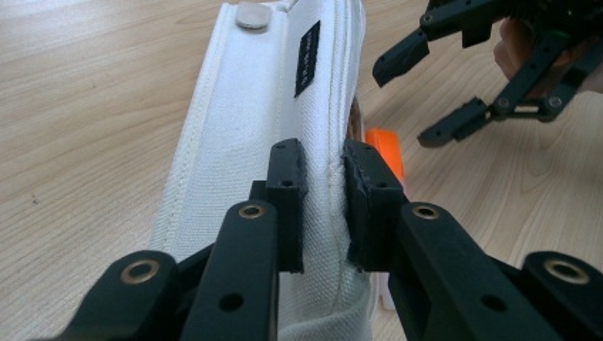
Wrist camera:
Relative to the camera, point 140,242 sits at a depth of 156 millimetres.
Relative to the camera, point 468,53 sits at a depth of 341 millimetres.
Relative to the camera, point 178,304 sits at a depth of 62 millimetres.
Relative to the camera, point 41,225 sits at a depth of 148 millimetres.
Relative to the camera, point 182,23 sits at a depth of 240 millimetres.
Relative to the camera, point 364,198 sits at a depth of 86 millimetres.
